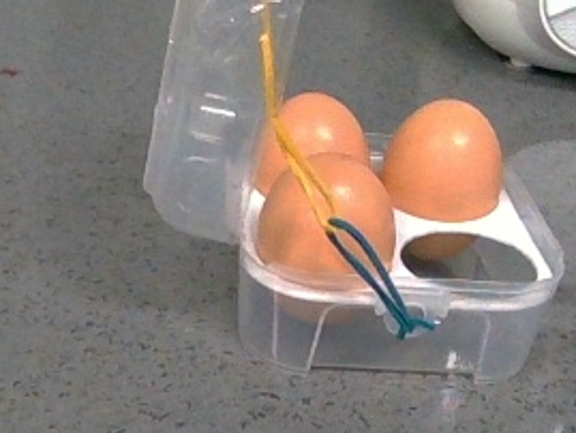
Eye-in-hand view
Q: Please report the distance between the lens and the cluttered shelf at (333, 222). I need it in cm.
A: The camera can't see the cluttered shelf from here.
